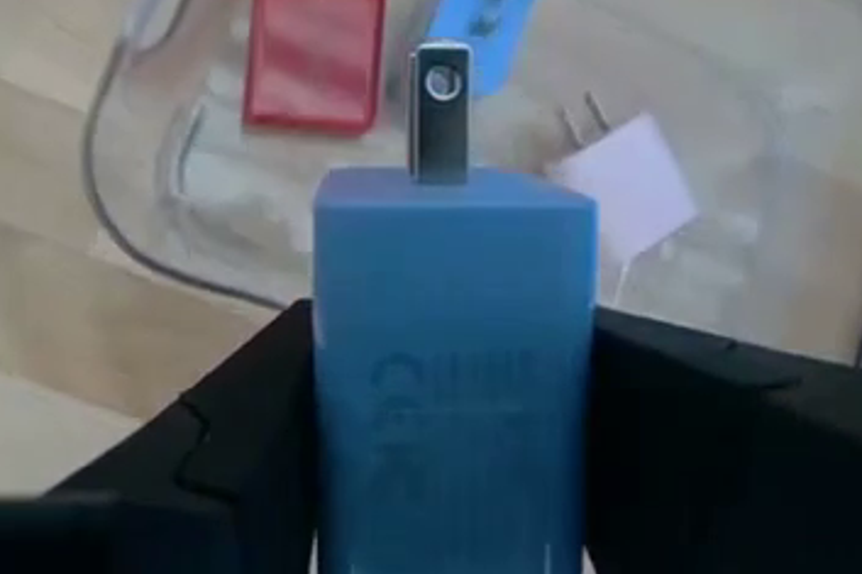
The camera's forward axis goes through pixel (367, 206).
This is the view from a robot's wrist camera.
Please report the offset of the red charger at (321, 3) from the fingertips as a signed x, y, z triple in inches along the camera axes x right, y down, z forward.
(-1.0, -3.3, 6.3)
